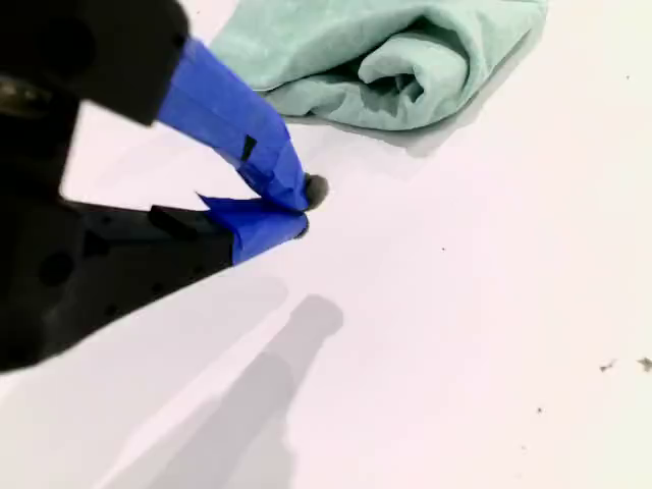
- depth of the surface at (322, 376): 13 cm
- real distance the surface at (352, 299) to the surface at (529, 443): 7 cm
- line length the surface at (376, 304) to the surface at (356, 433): 4 cm
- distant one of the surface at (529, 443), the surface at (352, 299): the surface at (352, 299)
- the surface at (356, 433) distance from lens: 11 cm
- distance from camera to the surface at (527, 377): 11 cm
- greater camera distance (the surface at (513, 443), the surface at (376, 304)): the surface at (376, 304)
